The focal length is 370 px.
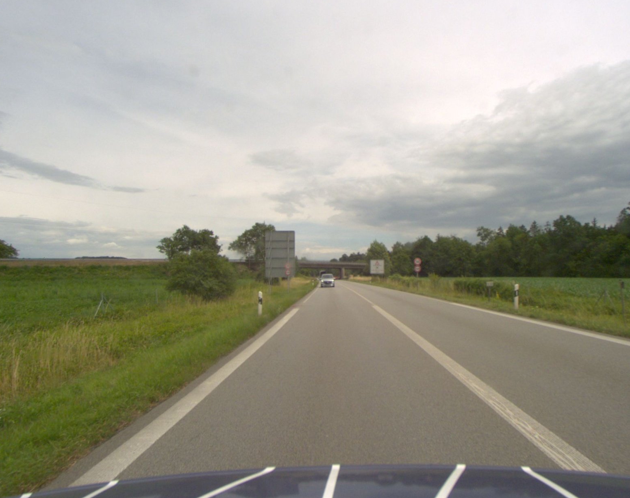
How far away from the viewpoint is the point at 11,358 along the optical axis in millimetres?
8126

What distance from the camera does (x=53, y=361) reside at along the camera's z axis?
825 centimetres

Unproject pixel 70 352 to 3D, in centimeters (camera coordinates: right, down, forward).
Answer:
(-504, 217, 786)

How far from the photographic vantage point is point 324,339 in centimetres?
955

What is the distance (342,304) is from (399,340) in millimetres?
11557

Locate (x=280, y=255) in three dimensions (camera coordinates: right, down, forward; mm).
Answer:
(-3401, 728, 38536)

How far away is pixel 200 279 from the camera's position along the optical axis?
25.1m

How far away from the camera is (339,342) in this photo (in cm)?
894

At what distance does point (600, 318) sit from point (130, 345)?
16.5m

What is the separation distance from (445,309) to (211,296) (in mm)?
15850

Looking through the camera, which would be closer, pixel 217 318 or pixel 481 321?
pixel 481 321

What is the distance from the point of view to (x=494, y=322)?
37.4ft

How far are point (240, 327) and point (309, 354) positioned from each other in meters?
3.51

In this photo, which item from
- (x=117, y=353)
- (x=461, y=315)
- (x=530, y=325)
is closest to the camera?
(x=117, y=353)

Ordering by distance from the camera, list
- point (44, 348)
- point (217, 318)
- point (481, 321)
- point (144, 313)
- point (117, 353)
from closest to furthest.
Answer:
point (44, 348)
point (117, 353)
point (481, 321)
point (217, 318)
point (144, 313)

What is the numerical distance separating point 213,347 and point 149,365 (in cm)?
126

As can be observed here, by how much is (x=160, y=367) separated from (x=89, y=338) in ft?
18.9

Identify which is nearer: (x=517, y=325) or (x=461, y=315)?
(x=517, y=325)

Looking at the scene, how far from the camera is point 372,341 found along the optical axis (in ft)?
29.3

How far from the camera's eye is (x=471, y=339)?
339 inches

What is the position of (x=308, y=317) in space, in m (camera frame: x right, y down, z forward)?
(-0.22, 2.77, 14.77)

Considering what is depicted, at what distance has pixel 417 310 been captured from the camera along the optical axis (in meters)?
16.0

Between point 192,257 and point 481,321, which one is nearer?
point 481,321
